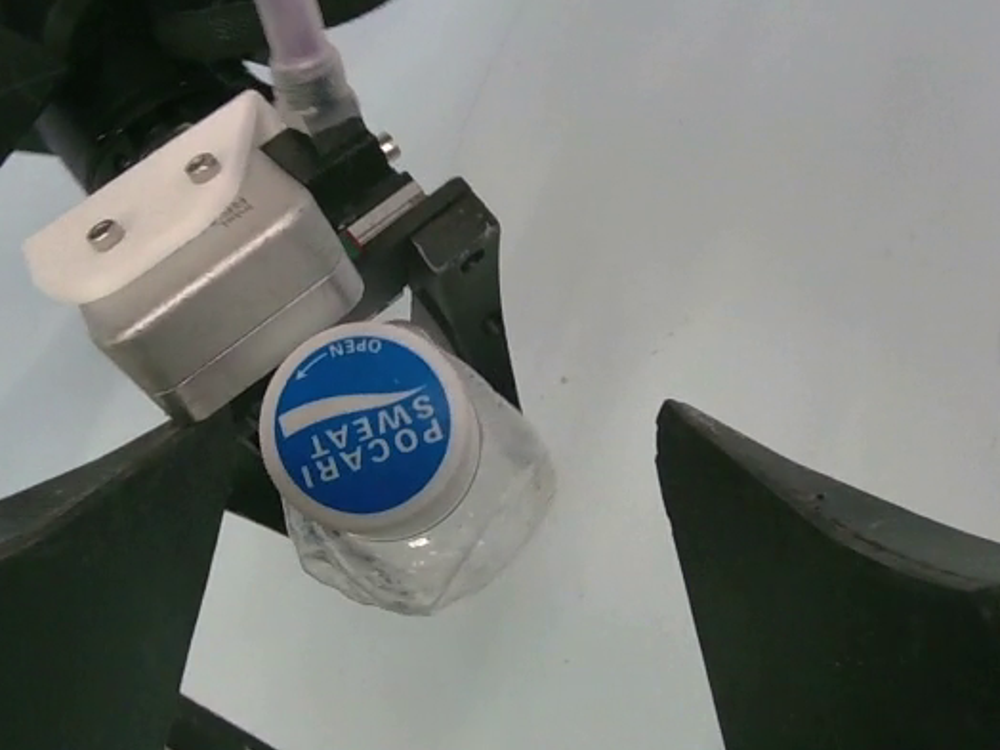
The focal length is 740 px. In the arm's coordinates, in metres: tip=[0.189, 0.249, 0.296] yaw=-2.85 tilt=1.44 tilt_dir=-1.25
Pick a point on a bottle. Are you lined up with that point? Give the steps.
Bottle: at (411, 476)
Going straight down, the gripper lands at: (560, 632)
Error right in the image ≈ 0.006 m, ignoring height (the point only appears left of the landing spot because of the viewpoint)
Error up in the image ≈ -0.028 m, ignoring height (the point only appears above the landing spot because of the viewpoint)
Image right, in the arm's axes = (cos(yaw), sin(yaw)) = (cos(-2.85), sin(-2.85)) = (-0.958, -0.287)
Image up, in the arm's axes = (-sin(yaw), cos(yaw)) = (0.287, -0.958)
Move = error right × image right + error up × image up = 0.006 × (-0.958, -0.287) + (-0.028) × (0.287, -0.958) = (-0.014, 0.025) m
Target = tip + move = (0.189, 0.249) + (-0.014, 0.025) = (0.175, 0.274) m
Length of the move = √((-0.014)² + 0.025²) = 0.029 m
Lined up (within 0.02 m)? 0.029 ≥ 0.02, so no
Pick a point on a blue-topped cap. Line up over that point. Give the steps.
Blue-topped cap: at (369, 426)
Going straight down, the gripper lands at: (560, 632)
Error right in the image ≈ 0.002 m
Error up in the image ≈ -0.022 m, ignoring height (the point only appears above the landing spot because of the viewpoint)
Image right, in the arm's axes = (cos(yaw), sin(yaw)) = (cos(-2.85), sin(-2.85)) = (-0.958, -0.287)
Image up, in the arm's axes = (-sin(yaw), cos(yaw)) = (0.287, -0.958)
Move = error right × image right + error up × image up = 0.002 × (-0.958, -0.287) + (-0.022) × (0.287, -0.958) = (-0.008, 0.021) m
Target = tip + move = (0.189, 0.249) + (-0.008, 0.021) = (0.181, 0.270) m
Length of the move = √((-0.008)² + 0.021²) = 0.022 m
Lined up already (within 0.02 m)? 0.022 ≥ 0.02, so no
